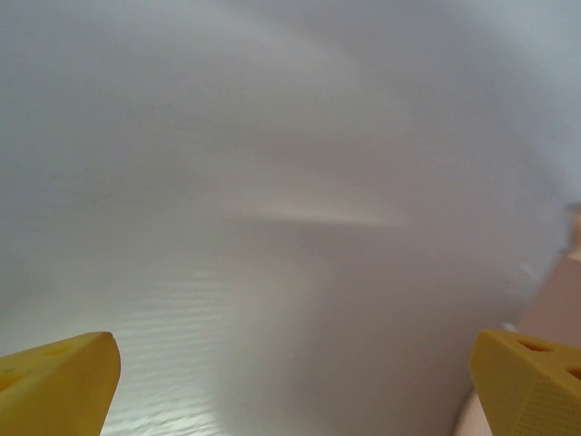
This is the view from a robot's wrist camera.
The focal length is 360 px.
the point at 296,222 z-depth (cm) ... 15.5
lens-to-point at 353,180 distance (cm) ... 17.3
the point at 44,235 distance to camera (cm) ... 10.8
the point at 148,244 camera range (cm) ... 12.4
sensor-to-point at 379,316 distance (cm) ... 18.1
